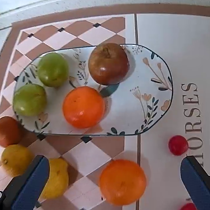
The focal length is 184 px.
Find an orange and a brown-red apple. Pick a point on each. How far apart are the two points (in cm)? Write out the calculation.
Orange: at (83, 106), depth ≈ 24.5 cm
Brown-red apple: at (109, 63), depth ≈ 25.7 cm
Offset in the image plane ≈ 7.0 cm
Depth offset = 25.7 − 24.5 = 1.2 cm
Total distance = √(offset in the image plane² + depth offset²) = √(7.0² + 1.2²) = 7.1 cm
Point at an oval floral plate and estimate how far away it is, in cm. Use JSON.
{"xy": [145, 96], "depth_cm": 28.9}
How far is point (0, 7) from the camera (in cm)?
35.7
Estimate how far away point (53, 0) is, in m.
0.359
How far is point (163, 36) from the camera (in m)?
0.334
